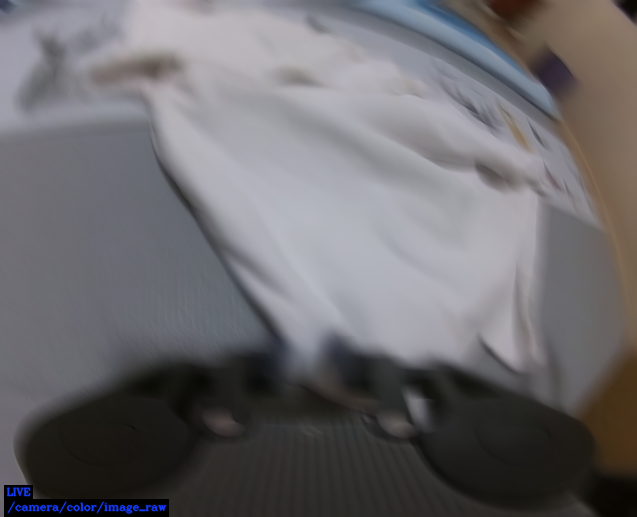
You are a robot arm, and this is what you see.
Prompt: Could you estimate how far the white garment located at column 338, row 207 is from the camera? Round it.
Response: Approximately 21 centimeters.

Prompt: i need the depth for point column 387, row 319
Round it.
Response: I'd estimate 18 centimeters.

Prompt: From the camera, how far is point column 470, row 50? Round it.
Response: It's roughly 54 centimeters from the lens.

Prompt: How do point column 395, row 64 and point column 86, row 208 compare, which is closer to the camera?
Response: It's point column 86, row 208.

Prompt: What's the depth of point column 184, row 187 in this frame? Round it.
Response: 17 centimeters.

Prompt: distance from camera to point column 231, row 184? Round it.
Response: 18 centimeters or so.

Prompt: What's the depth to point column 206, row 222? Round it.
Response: Point column 206, row 222 sits about 18 centimeters away.

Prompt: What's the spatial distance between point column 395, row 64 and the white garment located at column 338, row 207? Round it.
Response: Around 33 centimeters.

